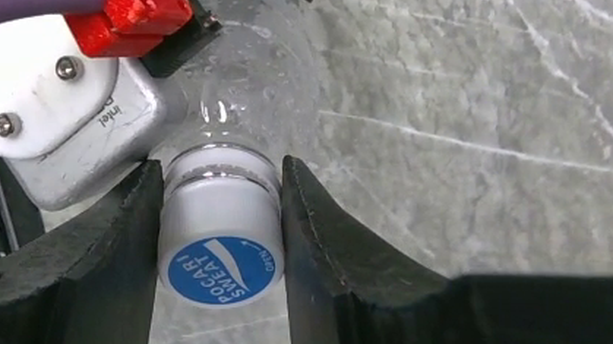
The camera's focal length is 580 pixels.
Input: Discarding the one that sits lower in the picture, which of the bottle located at [221, 158] or the white cap located at [221, 256] is kept?
Output: the bottle
Input: If the photo is rotated 90 degrees clockwise, which ends up farther left: the bottle located at [221, 158] or the white cap located at [221, 256]?
Output: the white cap
